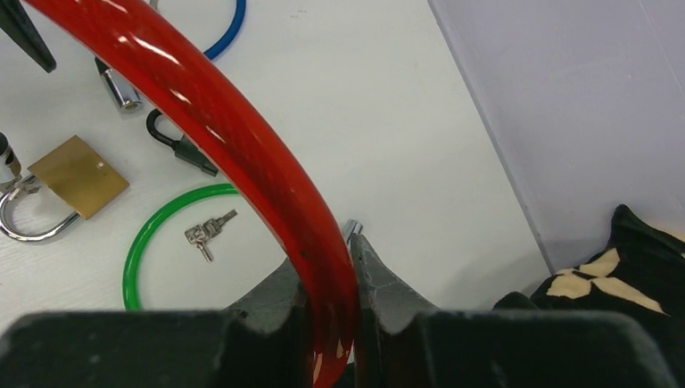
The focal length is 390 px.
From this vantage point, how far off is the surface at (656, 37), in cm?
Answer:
45.2 cm
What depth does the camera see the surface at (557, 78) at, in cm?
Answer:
55.3 cm
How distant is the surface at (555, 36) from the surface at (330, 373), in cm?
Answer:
58.8 cm
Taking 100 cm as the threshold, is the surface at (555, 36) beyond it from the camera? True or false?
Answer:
false
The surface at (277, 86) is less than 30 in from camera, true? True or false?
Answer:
true
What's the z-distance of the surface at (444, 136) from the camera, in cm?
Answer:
59.2 cm
